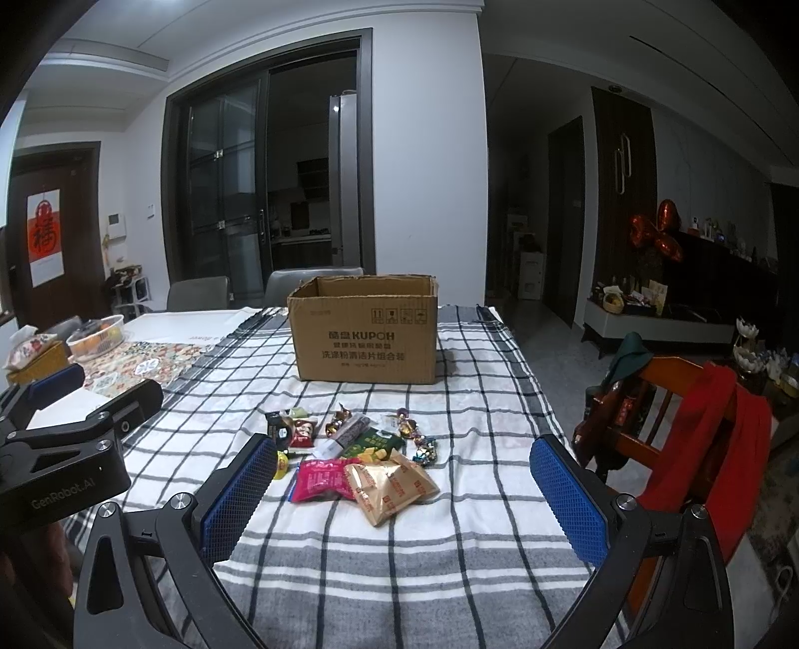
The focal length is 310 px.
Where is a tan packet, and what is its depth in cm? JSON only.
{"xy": [384, 487], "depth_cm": 27.1}
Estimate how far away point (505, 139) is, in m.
3.197
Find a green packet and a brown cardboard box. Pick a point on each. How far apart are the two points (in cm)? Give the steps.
Green packet: pixel (375, 438), depth ~ 36.6 cm
Brown cardboard box: pixel (381, 321), depth ~ 45.4 cm
Offset across the image ~ 14.9 cm
Depth offset = 45.4 - 36.6 = 8.8 cm
Total distance = sqrt(offset across the image**2 + depth offset**2) = sqrt(14.9**2 + 8.8**2) = 17.3 cm
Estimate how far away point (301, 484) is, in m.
0.290
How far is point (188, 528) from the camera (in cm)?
5.3
